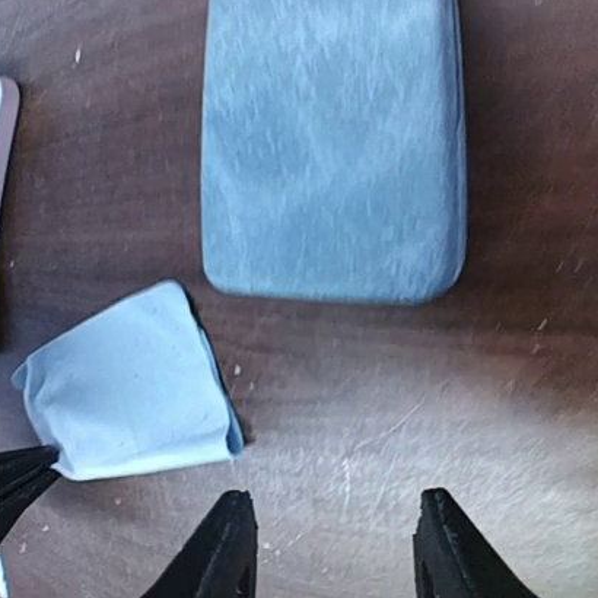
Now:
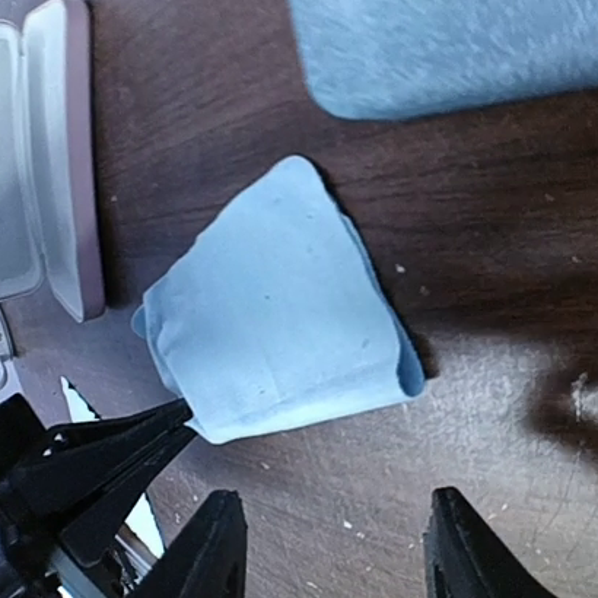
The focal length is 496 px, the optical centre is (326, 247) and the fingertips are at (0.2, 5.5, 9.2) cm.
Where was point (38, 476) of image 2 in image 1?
out of view
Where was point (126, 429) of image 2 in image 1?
[3, 462]
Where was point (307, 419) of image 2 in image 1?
[157, 466]
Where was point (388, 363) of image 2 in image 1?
[220, 432]
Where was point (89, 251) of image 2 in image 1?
out of view
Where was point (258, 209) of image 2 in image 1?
[139, 312]
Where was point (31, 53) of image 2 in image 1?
out of view
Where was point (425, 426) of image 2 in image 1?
[245, 476]
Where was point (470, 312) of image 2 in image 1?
[281, 404]
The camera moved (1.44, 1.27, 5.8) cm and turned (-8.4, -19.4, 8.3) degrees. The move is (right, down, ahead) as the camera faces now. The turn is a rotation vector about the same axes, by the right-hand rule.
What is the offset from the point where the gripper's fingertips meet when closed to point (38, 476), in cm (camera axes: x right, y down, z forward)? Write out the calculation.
In image 1: out of view, so can't triangulate
Depth ≈ 15.0 cm
Right of the camera ≈ -10.8 cm
Down from the camera ≈ 8.5 cm
From the fingertips = (right, down, depth) - fingertips = (-10.8, 8.5, 15.0) - (0.2, 5.5, 9.2) = (-11.0, 3.0, 5.8) cm
Is that point where the fingertips would close? no
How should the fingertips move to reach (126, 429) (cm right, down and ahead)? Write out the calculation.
In image 1: (3, 462)
Lens distortion: too large to triangulate
Depth ≈ 20.0 cm
Right of the camera ≈ -9.0 cm
Down from the camera ≈ 8.2 cm
From the fingertips = (right, down, depth) - fingertips = (-9.0, 8.2, 20.0) - (0.2, 5.5, 9.2) = (-9.2, 2.7, 10.8) cm
Is that point where the fingertips would close? no
